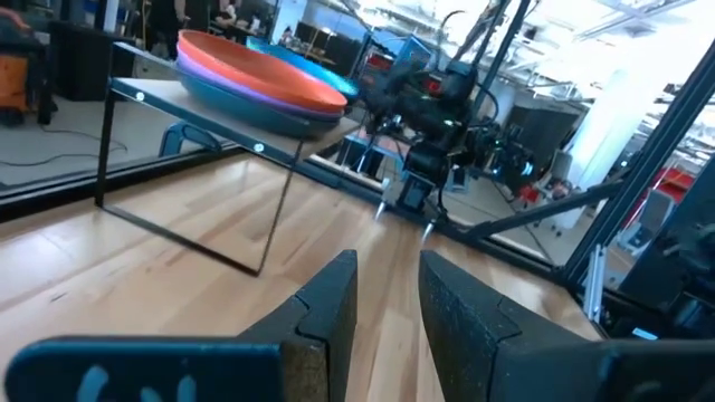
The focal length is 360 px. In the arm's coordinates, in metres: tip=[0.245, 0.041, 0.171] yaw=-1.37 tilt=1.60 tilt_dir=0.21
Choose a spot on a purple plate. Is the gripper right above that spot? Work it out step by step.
Purple plate: pixel (251, 91)
Going straight down, the gripper lands: below the picture
Error right in the picture ≈ -0.121 m
Error up in the picture ≈ 0.253 m
Picture right, in the arm's axes = (cos(yaw), sin(yaw)) = (cos(-1.37), sin(-1.37)) = (0.199, -0.980)
Picture up, in the arm's axes = (-sin(yaw), cos(yaw)) = (0.980, 0.199)
Move = error right * picture right + error up * picture up = -0.121 * (0.199, -0.980) + 0.253 * (0.980, 0.199) = (0.224, 0.169) m
Target = tip + move = (0.245, 0.041) + (0.224, 0.169) = (0.469, 0.210) m
Length of the move = sqrt(0.224^2 + 0.169^2) = 0.281 m
Lined up (within 0.02 m)? 0.281 >= 0.02, so no
